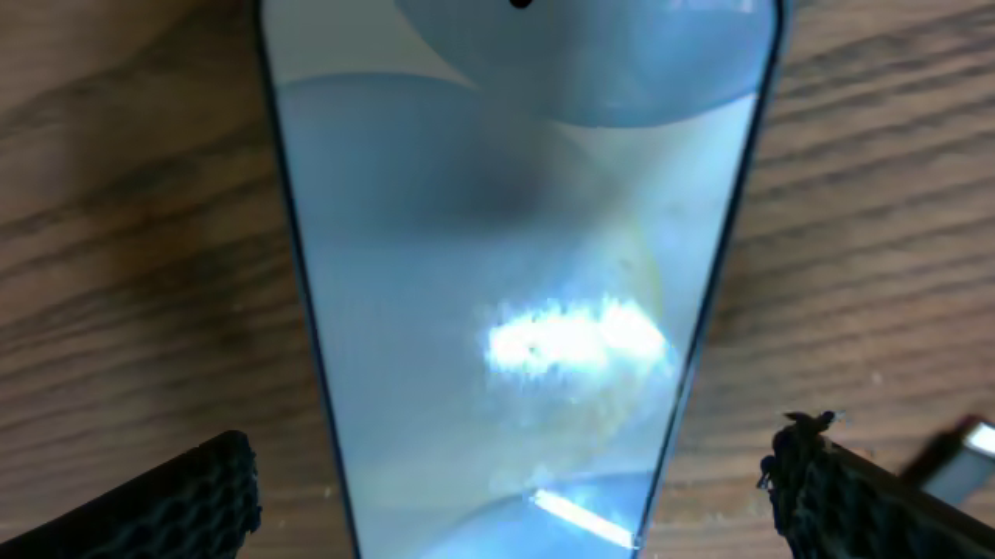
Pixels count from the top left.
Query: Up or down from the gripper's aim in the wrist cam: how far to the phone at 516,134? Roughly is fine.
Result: Up 58 mm.
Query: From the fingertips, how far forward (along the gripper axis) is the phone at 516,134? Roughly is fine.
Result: Approx. 8 mm.
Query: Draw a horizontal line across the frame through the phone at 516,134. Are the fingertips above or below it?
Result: Below.
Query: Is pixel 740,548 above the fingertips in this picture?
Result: No.
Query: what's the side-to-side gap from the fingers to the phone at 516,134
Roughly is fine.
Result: Right 4 mm.
